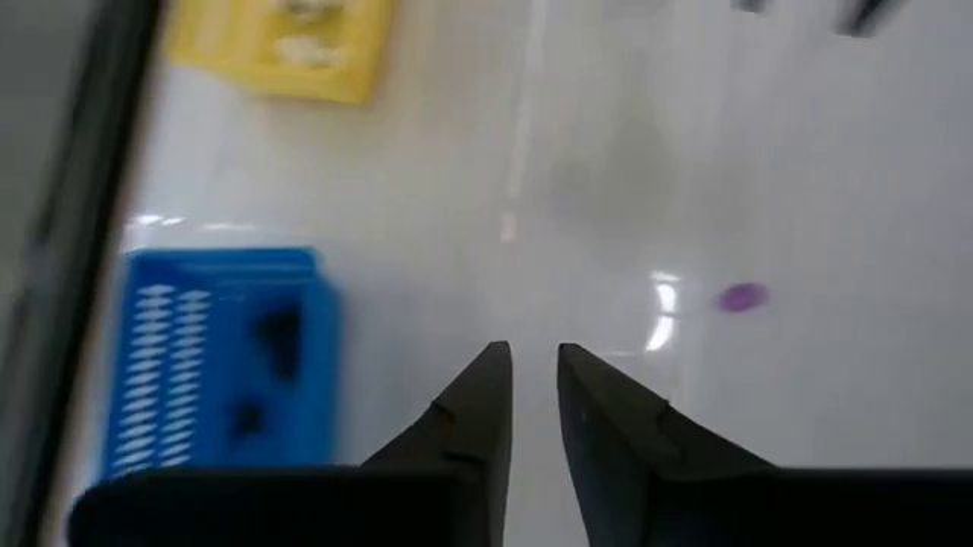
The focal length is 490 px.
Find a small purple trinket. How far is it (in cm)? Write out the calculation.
Pixel: (745, 295)
Edges: (719, 303), (766, 291)
Size in pixels = sqrt((766 - 719)^2 + (303 - 291)^2) = 49 px
Physical size: about 2.6 cm
Distance = focal length * physical size / size in pixels = 490 * 2.6 / 49 = 26.0 cm
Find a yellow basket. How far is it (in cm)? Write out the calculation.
Pixel: (224, 31)
Edges: (171, 51), (380, 51)
Size in pixels = 380 - 171 = 209 px
Physical size: about 12.0 cm
Distance = focal length * physical size / size in pixels = 490 * 12.0 / 209 = 28.1 cm
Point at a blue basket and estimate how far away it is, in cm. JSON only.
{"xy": [228, 344], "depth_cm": 30.5}
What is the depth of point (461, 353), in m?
0.289
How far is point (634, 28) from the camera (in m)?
0.305
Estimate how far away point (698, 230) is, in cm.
28.0
